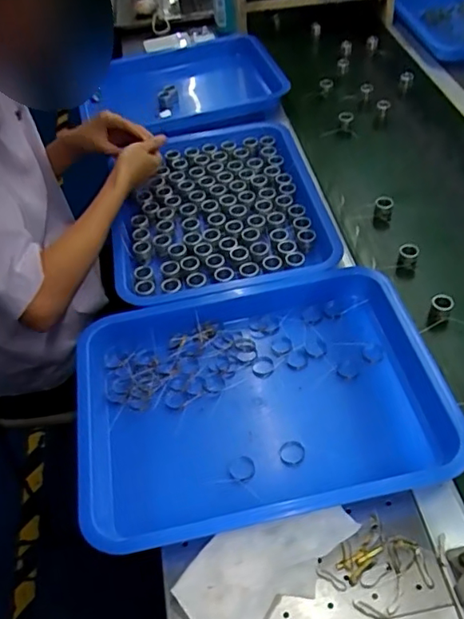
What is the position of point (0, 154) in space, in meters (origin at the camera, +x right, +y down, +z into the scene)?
(-0.309, -0.205, 0.772)

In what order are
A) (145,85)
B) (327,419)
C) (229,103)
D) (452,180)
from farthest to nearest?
(145,85) > (229,103) > (452,180) > (327,419)

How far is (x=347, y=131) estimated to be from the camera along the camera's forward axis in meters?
0.96

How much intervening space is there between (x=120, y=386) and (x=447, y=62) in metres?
0.92

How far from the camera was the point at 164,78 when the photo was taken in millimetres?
1153

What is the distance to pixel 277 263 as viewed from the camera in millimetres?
711

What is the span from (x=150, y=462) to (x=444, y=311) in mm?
387

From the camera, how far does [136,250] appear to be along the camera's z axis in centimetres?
76.3

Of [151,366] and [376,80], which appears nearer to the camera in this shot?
[151,366]

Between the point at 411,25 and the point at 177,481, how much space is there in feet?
3.52

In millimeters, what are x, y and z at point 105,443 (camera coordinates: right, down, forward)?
(-138, 146, 593)

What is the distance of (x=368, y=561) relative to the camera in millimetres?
471

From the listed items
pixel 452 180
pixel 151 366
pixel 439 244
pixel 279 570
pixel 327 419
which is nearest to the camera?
pixel 279 570

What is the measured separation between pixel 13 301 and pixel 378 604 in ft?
1.58

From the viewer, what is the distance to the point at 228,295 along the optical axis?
2.220 feet

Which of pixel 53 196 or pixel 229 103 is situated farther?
pixel 229 103

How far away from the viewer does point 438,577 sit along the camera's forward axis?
0.46 m

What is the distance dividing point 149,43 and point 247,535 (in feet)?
3.61

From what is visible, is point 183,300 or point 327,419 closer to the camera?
point 327,419

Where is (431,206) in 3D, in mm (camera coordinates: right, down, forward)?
(289, -147, 808)

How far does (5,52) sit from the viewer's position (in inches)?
39.51

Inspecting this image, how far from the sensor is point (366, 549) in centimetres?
47.8

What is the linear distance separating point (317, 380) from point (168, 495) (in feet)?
0.68
